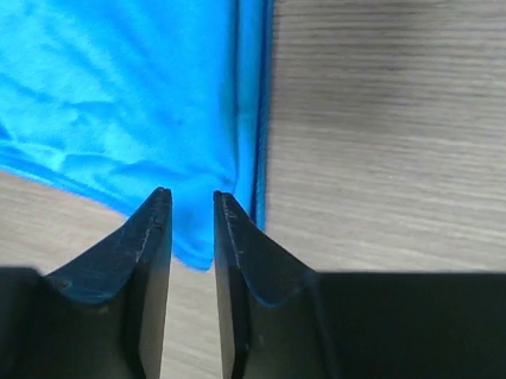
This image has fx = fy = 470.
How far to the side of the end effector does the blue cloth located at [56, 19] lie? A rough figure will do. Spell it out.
Left two inches.
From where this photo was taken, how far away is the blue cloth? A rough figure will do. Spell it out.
Seven inches.
